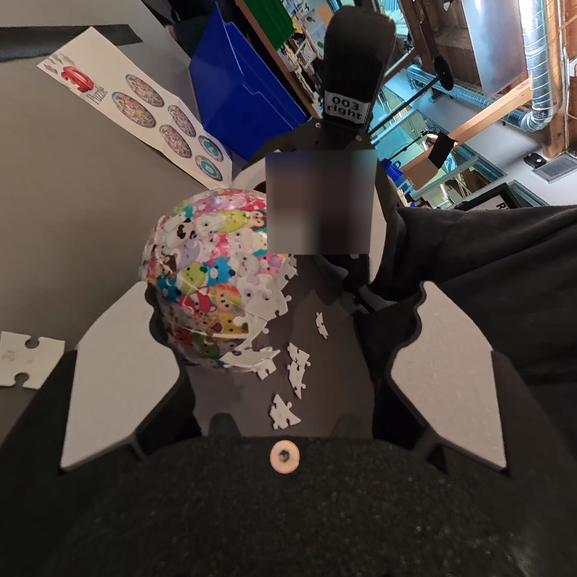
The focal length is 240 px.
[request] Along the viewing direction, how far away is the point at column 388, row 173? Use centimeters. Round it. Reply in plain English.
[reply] Relative to the camera, the point at column 388, row 173 sits at a depth of 284 cm.
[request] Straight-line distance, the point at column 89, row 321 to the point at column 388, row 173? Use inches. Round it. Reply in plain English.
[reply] Taking depth into account, the point at column 89, row 321 and the point at column 388, row 173 are 129 in apart.
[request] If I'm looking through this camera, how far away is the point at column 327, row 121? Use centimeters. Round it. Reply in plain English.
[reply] The range from the camera to the point at column 327, row 121 is 23 cm.
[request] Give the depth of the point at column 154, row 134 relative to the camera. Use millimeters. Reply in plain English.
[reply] The range from the camera to the point at column 154, row 134 is 292 mm.
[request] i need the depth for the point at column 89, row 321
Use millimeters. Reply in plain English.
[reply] Looking through the camera, the point at column 89, row 321 is about 159 mm away.
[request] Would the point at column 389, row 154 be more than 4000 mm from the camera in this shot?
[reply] Yes.
